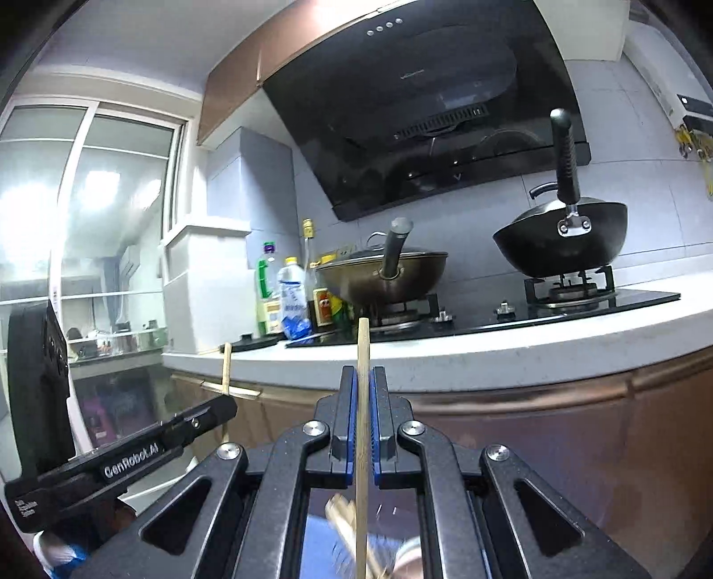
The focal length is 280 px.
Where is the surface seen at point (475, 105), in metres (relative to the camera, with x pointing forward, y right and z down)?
(0.440, 0.241, -0.427)

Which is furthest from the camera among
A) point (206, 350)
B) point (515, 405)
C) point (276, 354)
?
point (206, 350)

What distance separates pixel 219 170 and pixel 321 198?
458 millimetres

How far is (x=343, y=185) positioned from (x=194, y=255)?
0.518 m

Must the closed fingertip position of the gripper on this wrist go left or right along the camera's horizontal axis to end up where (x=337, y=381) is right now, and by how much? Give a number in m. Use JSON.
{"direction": "left", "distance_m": 0.036}

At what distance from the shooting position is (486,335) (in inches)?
12.13

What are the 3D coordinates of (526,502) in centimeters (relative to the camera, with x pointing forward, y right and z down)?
(5.0, 4.4, 5.4)

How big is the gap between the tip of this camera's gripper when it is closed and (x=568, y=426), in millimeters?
258

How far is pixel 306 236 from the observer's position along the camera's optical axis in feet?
2.646

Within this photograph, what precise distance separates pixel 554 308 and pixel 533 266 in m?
0.120

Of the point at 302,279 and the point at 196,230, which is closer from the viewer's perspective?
the point at 196,230

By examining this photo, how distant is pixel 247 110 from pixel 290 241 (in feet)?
1.864

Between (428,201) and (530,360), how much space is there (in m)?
0.719

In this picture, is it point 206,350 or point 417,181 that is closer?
point 206,350

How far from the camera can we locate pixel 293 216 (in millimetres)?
1094

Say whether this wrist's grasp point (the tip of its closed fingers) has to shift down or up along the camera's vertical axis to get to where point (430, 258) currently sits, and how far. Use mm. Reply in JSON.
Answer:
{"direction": "up", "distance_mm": 131}

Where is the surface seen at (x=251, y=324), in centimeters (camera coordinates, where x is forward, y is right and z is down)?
(73.1, -31.8, 5.8)

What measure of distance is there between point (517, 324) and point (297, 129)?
82.4 cm

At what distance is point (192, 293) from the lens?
586mm

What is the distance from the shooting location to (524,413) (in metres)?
0.242

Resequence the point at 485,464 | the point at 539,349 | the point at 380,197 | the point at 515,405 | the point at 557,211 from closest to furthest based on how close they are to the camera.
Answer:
the point at 485,464 < the point at 539,349 < the point at 515,405 < the point at 557,211 < the point at 380,197

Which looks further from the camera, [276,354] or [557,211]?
[276,354]

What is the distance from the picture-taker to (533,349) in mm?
228

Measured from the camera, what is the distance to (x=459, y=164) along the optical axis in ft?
2.280

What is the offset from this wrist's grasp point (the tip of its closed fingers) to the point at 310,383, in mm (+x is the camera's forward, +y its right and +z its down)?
(249, -77, 78)

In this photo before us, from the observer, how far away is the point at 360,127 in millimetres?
579

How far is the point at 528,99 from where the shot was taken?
475 millimetres
